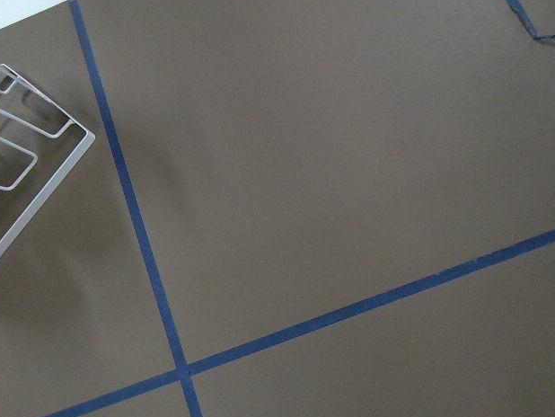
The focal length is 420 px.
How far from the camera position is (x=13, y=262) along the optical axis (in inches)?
15.59

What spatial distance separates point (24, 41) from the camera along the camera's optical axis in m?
0.438

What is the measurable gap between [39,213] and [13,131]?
3.58 inches

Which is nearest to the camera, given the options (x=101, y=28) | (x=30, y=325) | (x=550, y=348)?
(x=550, y=348)

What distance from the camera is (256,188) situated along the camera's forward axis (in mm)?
383

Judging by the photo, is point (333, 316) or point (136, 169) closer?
point (333, 316)

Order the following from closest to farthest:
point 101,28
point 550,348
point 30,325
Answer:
point 550,348 → point 30,325 → point 101,28

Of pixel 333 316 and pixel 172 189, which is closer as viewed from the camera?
pixel 333 316

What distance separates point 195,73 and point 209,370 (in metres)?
0.278

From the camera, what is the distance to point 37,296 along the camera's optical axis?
38.8cm

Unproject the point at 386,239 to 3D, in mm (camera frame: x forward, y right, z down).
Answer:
(362, 94, 27)

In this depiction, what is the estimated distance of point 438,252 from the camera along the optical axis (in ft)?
1.167

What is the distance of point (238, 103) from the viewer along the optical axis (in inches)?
15.71

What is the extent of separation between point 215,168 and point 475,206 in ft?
0.761

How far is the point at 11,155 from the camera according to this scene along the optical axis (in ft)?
1.358

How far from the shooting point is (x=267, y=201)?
0.379 meters

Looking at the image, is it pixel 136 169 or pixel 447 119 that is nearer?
pixel 447 119

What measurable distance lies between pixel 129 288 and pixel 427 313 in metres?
0.262

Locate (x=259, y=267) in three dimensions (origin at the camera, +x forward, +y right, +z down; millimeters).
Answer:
(370, -16, 52)

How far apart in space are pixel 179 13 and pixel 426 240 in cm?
32.6

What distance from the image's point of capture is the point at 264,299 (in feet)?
1.195

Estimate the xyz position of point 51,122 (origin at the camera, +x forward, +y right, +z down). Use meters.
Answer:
(0.414, -0.225, -0.085)

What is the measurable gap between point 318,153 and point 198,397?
0.781 feet
